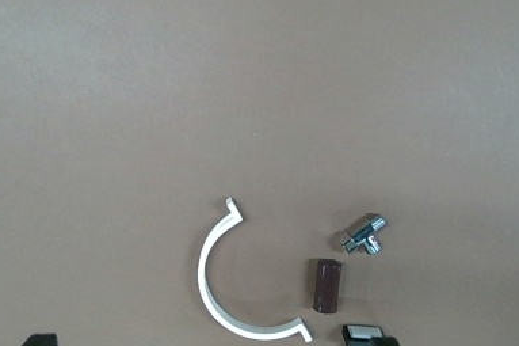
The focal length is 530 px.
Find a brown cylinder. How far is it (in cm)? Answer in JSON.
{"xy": [328, 273], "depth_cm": 63.3}
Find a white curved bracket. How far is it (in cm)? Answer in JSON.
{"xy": [237, 327], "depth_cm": 64.2}
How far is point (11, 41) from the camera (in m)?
0.618
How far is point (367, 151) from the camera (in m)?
0.644
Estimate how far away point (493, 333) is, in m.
0.671
